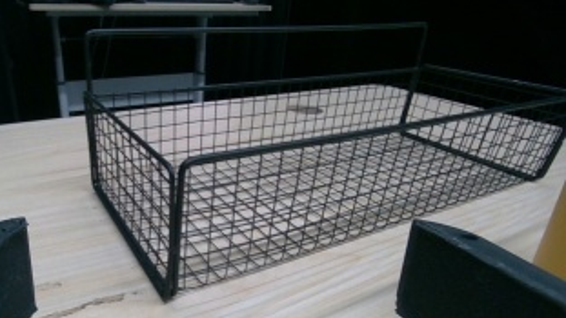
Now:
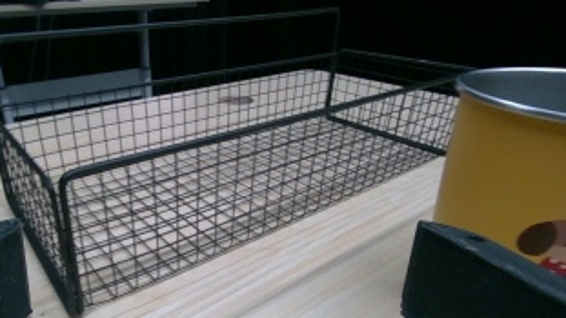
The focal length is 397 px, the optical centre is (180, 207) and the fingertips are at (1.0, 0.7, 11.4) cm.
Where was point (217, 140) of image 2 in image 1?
[302, 145]
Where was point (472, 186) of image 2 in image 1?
out of view
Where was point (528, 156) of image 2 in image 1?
out of view
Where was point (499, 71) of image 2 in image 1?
out of view
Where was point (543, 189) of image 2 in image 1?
out of view
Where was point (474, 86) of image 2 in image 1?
out of view
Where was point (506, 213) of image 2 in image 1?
out of view
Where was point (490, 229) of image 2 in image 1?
out of view
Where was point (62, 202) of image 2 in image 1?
[179, 186]
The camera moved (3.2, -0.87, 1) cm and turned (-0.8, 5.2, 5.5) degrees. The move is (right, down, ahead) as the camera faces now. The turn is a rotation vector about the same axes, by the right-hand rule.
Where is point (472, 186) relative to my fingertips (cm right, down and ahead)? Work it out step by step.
In image 1: out of view, so can't triangulate
Depth ≈ 14.9 cm
Right of the camera = (x − centre x) × depth / focal length = (472 − 180) × 14.9 / 397 = 11.0 cm
Down from the camera = (y − centre y) × depth / focal length = (186 − 207) × 14.9 / 397 = -0.8 cm
From the fingertips = (right, down, depth) − fingertips = (11.0, -0.8, 14.9) − (1.0, 0.7, 11.4) = (10.0, -1.5, 3.5) cm
Is that point where the fingertips would close? no
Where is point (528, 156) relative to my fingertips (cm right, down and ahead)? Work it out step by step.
In image 1: out of view, so can't triangulate
Depth ≈ 12.9 cm
Right of the camera ≈ 11.5 cm
Down from the camera ≈ -1.7 cm
From the fingertips = (right, down, depth) − fingertips = (11.5, -1.7, 12.9) − (1.0, 0.7, 11.4) = (10.5, -2.4, 1.5) cm
Is that point where the fingertips would close? no
